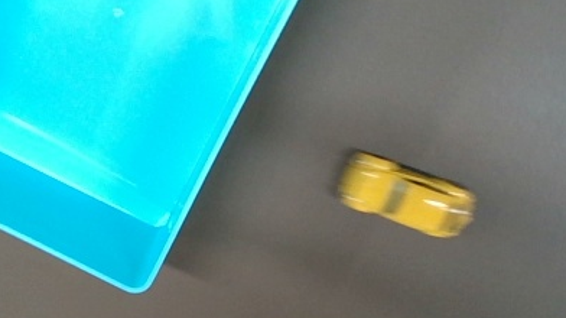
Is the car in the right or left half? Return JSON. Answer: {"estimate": "right"}
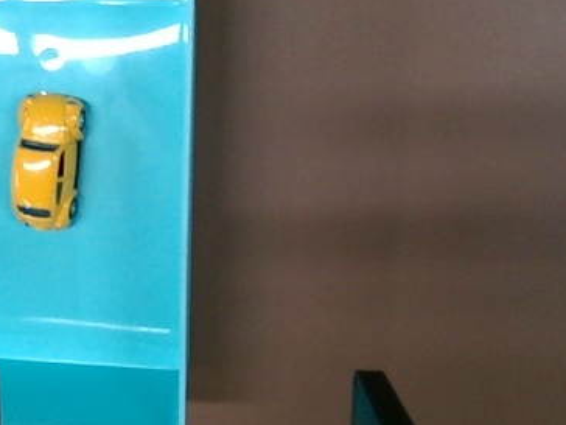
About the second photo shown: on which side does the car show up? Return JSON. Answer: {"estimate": "left"}
